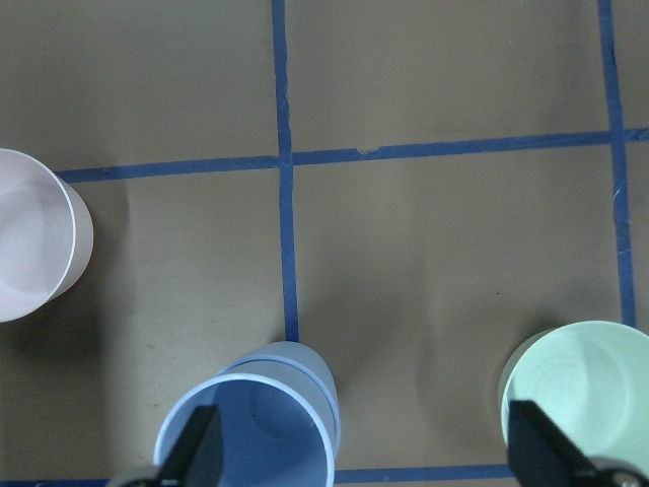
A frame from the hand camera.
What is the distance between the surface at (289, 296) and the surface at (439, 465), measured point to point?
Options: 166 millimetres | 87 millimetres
166 millimetres
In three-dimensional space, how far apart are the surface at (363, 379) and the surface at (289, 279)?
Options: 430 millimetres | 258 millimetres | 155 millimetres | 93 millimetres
93 millimetres
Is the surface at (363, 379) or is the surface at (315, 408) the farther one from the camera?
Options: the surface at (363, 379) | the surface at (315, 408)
the surface at (363, 379)
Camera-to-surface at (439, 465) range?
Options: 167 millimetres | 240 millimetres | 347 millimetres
347 millimetres
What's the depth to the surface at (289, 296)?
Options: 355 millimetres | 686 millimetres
355 millimetres
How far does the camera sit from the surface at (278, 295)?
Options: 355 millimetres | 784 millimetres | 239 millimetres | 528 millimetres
355 millimetres
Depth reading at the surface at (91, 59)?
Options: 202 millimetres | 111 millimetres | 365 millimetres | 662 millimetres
365 millimetres
